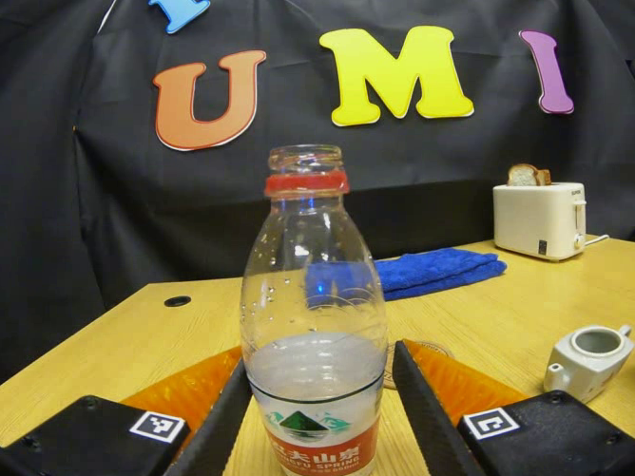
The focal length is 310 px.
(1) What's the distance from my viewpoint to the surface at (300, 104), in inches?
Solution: About 22.9 in.
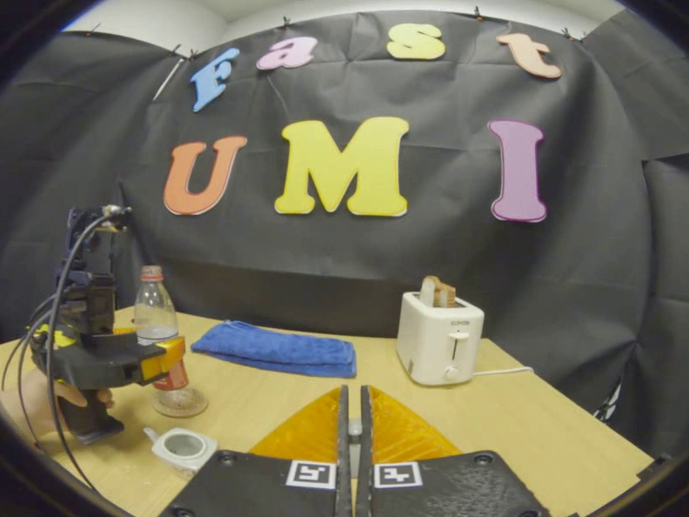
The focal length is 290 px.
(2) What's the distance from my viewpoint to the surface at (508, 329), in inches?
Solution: About 22.9 in.
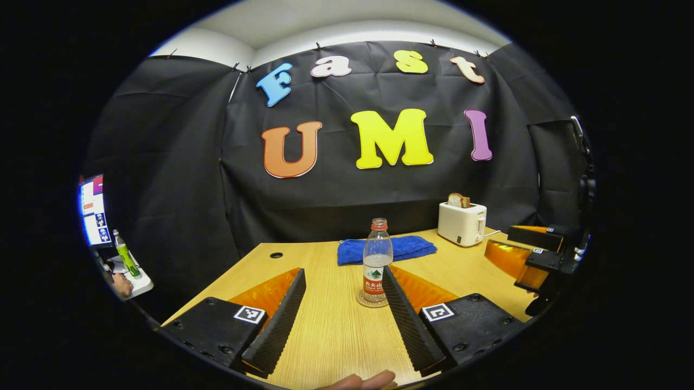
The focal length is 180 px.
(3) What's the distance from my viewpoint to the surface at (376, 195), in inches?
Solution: About 26.3 in.
